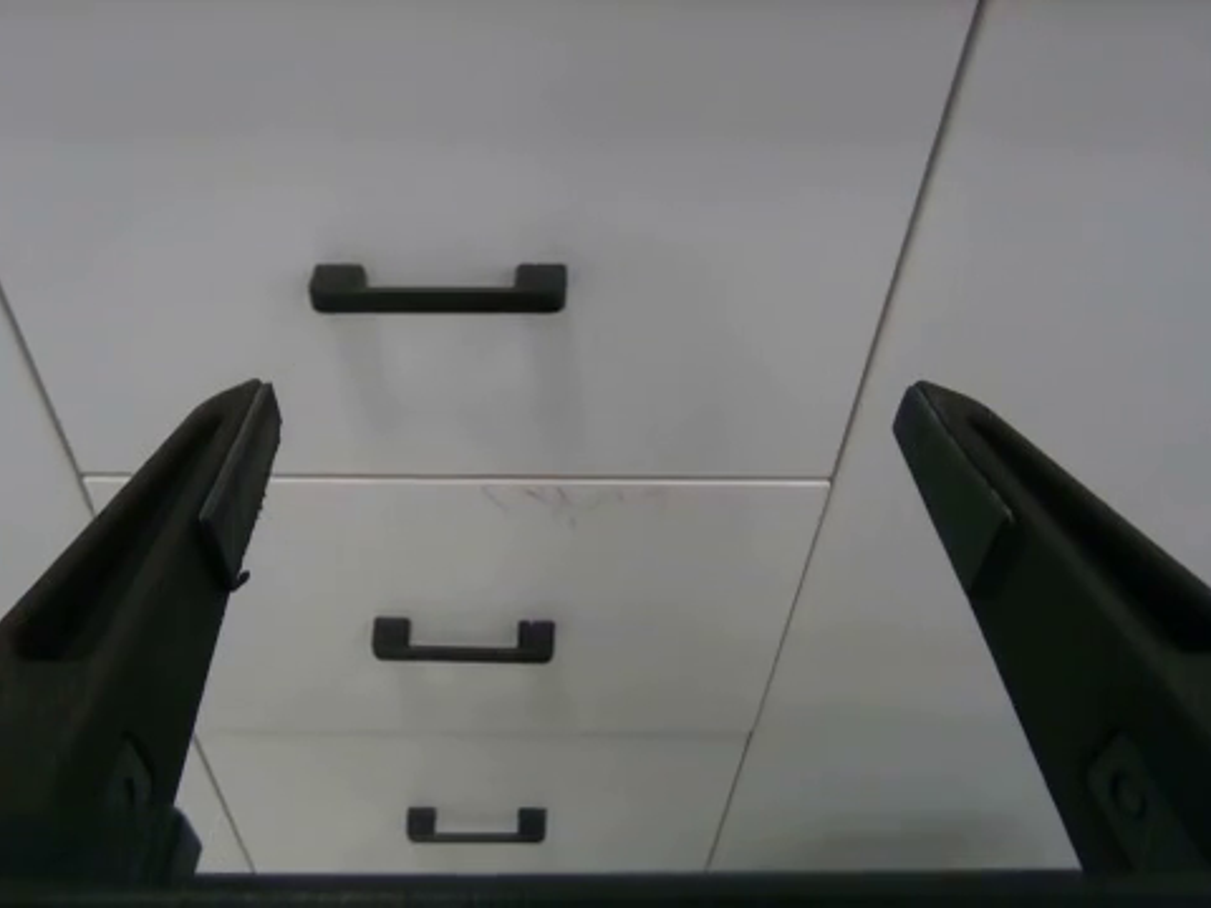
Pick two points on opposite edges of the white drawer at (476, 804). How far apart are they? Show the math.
True size ≈ 35.6 cm
Edges: (230, 804), (722, 804)
Apparent size = 722 - 230 = 492 px
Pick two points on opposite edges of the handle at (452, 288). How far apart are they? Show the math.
True size ≈ 9.9 cm
Edges: (309, 288), (566, 288)
Apparent size = 566 - 309 = 257 px
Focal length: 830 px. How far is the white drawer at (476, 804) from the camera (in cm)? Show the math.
Distance = focal length * true size / apparent size = 830 * 35.6 / 492 = 60.1 cm
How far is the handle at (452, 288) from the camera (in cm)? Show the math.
Distance = focal length * true size / apparent size = 830 * 9.9 / 257 = 32.0 cm
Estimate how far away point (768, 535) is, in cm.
42.1
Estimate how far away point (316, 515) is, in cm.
41.3
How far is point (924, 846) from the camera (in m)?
0.628
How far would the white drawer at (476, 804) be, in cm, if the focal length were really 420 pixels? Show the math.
Distance = focal length * true size / apparent size = 420 * 35.6 / 492 = 30.4 cm
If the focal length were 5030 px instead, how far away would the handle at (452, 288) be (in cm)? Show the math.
Distance = focal length * true size / apparent size = 5030 * 9.9 / 257 = 193.8 cm
